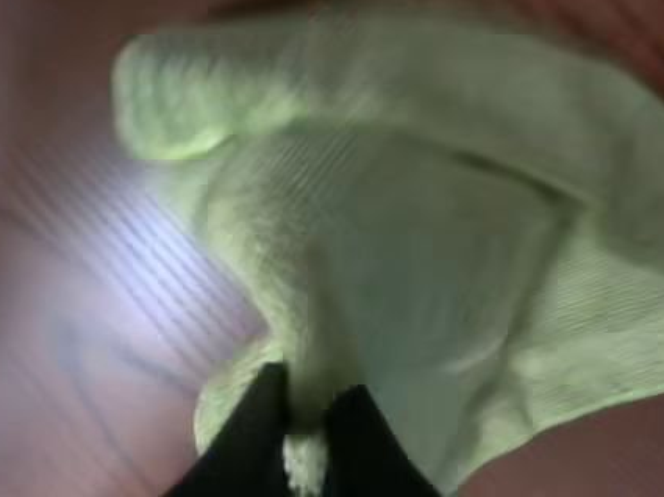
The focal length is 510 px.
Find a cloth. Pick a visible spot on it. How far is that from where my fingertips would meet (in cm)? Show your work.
Where the fingertips would meet: pixel (302, 399), depth ≈ 9.5 cm
Cloth: pixel (503, 253), depth ≈ 20.0 cm
Ahead = object depth - fingertip depth = 20.0 - 9.5 = 10.5 cm
Right of the fingertips ≈ 7.9 cm
Down from the fingertips ≈ -1.9 cm
Distance = √(ahead² + right² + down²) = √(10.5² + 7.9² + (-1.9)²) = 13.3 cm
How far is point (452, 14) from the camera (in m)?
0.190
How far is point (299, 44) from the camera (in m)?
0.198
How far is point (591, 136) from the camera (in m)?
0.184
